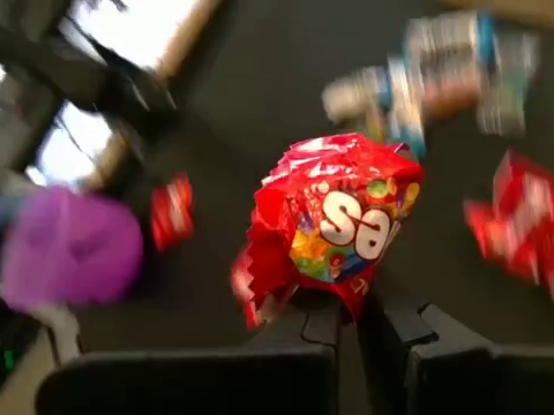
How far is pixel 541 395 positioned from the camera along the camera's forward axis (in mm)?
32

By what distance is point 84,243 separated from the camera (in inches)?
20.58

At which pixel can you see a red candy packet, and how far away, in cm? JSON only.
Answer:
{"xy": [339, 225], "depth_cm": 8.1}

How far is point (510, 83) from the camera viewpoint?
0.976ft

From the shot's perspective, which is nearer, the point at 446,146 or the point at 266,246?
the point at 266,246

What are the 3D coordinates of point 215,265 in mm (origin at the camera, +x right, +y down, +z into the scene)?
(-78, 76, 495)

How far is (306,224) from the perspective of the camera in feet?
0.273

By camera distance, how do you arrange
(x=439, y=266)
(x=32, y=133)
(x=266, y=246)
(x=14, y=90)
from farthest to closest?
(x=14, y=90) > (x=32, y=133) > (x=439, y=266) > (x=266, y=246)

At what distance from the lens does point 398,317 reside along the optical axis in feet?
0.217

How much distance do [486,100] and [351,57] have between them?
0.179m

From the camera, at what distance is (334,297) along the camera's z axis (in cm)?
7.5

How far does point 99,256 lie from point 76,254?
0.033 metres

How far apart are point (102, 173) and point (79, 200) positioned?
24.3 cm

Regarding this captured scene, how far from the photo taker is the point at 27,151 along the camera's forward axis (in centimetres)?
99.6

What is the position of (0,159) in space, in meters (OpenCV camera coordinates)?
(-0.720, -0.126, 1.052)

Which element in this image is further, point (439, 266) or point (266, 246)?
point (439, 266)

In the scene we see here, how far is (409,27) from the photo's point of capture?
39.3 cm

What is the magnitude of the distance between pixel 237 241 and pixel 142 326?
0.211 meters
